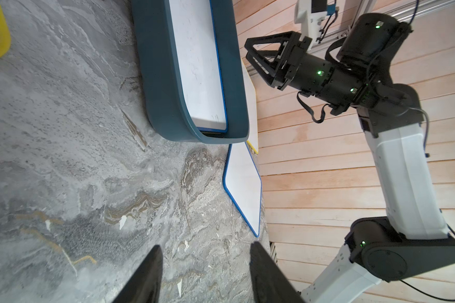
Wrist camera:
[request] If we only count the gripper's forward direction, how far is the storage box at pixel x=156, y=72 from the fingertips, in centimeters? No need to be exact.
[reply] Looks like 14cm.
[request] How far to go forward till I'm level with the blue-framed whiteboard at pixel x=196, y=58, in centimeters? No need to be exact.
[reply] Roughly 28cm ahead of the tips.
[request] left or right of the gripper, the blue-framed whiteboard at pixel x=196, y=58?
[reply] left
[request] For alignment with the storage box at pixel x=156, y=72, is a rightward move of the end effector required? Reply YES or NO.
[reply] NO
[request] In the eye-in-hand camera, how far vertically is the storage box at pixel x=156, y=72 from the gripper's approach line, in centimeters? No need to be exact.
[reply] Moving 7cm up aligns it.
